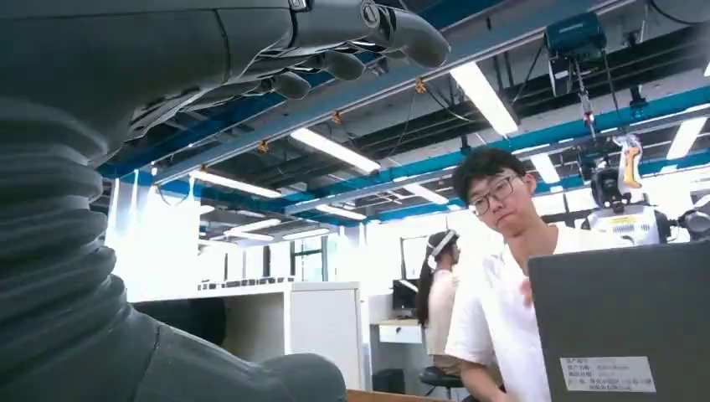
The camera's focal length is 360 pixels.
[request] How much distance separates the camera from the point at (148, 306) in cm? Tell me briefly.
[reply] Roughly 72.0 cm.
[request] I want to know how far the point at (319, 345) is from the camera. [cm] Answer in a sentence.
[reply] The camera is 64.8 cm from the point at (319, 345).
